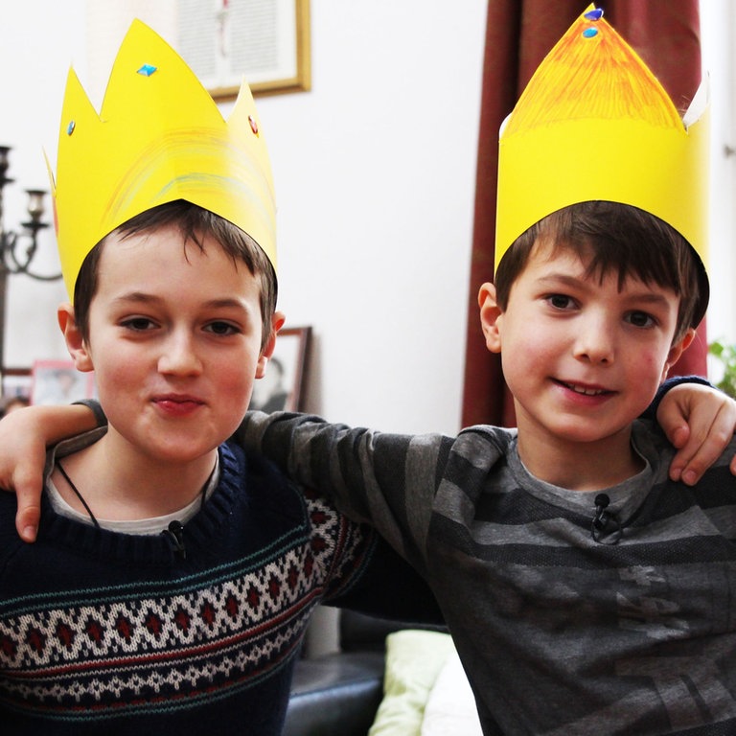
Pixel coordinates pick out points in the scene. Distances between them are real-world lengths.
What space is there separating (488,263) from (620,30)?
55cm

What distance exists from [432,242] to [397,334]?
257 millimetres

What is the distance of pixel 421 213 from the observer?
2.42m

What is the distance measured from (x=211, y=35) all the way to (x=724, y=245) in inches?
59.3

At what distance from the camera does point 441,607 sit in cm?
108

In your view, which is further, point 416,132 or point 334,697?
point 416,132

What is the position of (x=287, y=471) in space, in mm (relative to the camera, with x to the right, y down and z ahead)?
(-102, 130, 1171)

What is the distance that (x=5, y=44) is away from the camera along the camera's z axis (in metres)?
2.94

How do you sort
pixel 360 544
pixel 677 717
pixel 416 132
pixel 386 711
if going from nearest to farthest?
pixel 677 717 < pixel 360 544 < pixel 386 711 < pixel 416 132

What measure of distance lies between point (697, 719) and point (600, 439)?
11.9 inches

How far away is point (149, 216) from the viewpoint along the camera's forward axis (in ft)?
3.29

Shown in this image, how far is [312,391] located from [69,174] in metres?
1.50

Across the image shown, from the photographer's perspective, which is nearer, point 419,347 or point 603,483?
point 603,483

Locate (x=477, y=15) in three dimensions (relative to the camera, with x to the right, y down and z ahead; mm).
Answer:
(279, -897, 2367)

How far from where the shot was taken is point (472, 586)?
3.37ft

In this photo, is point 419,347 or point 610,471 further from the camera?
point 419,347

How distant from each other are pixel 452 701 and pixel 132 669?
3.06 ft

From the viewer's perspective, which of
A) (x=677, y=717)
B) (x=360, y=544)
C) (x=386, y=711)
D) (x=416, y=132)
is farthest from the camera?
(x=416, y=132)

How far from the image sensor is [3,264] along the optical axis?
269 cm

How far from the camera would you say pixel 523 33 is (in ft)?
6.66

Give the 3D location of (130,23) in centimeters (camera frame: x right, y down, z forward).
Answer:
(-28, -41, 112)

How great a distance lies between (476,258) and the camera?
2.11 metres

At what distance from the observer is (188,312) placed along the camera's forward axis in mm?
975
